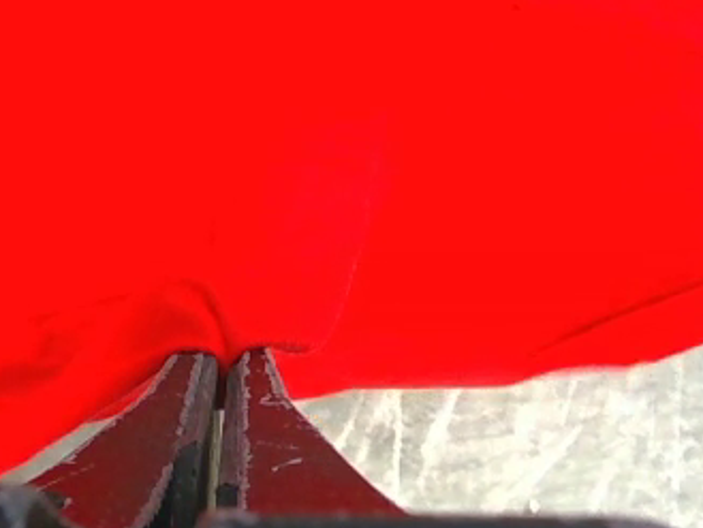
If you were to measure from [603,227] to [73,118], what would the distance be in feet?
0.98

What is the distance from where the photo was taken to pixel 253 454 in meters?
0.09

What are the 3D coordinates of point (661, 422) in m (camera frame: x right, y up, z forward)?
(0.186, -0.096, 0.529)

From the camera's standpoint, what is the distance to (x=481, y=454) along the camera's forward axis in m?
0.46

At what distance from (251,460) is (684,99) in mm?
493

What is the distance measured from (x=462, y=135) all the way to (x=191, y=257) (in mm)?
161

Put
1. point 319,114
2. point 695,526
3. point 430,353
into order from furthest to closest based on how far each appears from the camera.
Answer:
point 695,526 → point 430,353 → point 319,114

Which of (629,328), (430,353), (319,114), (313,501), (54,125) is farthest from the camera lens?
(629,328)

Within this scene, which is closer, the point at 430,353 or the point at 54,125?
the point at 54,125

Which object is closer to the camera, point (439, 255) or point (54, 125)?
point (54, 125)

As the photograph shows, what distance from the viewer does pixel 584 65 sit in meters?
0.47

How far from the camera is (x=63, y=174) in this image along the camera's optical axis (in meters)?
0.33

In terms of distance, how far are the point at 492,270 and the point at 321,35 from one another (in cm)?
14.9

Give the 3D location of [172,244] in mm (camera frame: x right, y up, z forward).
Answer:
(-76, 8, 349)

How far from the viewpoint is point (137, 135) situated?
0.34 metres

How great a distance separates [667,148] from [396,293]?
0.21 metres

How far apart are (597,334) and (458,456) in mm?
106

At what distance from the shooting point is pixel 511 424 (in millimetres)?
467

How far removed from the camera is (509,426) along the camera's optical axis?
1.529ft

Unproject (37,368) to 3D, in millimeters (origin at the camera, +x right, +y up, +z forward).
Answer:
(-124, -41, 319)

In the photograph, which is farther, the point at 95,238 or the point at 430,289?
the point at 430,289

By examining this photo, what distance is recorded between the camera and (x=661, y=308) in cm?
50.3

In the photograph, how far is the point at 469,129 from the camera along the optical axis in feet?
1.43
